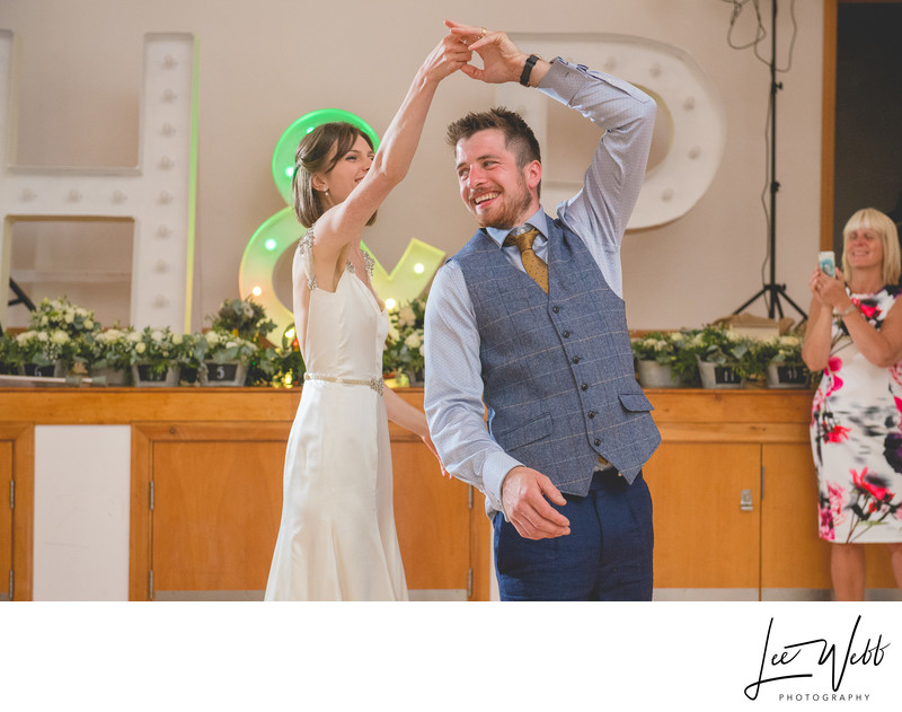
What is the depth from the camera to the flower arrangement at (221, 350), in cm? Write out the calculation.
Edge pixels: (192, 349), (257, 347)
Physical size across the view: about 26.8 cm
Apparent size = sqrt((257 - 192)^2 + (349 - 347)^2) = 65 px
Focal length: about 870 px
Depth = focal length * physical size / apparent size = 870 * 26.8 / 65 = 358.7 cm
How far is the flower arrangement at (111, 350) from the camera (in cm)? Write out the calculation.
Edge pixels: (114, 327), (114, 368)
Physical size across the view: about 17.3 cm
Apparent size = 368 - 327 = 41 px
Depth = focal length * physical size / apparent size = 870 * 17.3 / 41 = 367.1 cm
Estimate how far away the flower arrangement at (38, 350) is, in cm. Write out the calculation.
Edge pixels: (12, 345), (72, 344)
Physical size across the view: about 25.4 cm
Apparent size = sqrt((72 - 12)^2 + (345 - 344)^2) = 60 px
Depth = focal length * physical size / apparent size = 870 * 25.4 / 60 = 368.3 cm
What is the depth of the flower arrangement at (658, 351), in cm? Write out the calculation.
Edge pixels: (631, 343), (684, 342)
Physical size across the view: about 23.0 cm
Apparent size = sqrt((684 - 631)^2 + (343 - 342)^2) = 53 px
Depth = focal length * physical size / apparent size = 870 * 23.0 / 53 = 377.5 cm
